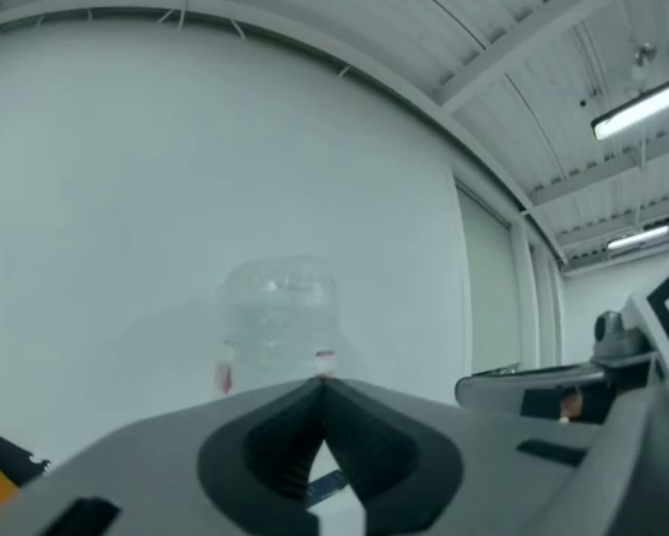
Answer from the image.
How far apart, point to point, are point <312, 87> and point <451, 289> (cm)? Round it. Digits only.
132

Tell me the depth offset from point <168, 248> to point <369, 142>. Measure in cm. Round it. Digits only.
54

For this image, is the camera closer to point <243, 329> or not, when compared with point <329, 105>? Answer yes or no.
yes

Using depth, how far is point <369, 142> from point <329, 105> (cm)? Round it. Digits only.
30

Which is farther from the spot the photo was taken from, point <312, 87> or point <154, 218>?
point <312, 87>

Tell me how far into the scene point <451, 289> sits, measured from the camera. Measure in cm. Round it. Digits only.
110

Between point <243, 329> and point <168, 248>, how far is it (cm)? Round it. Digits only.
40

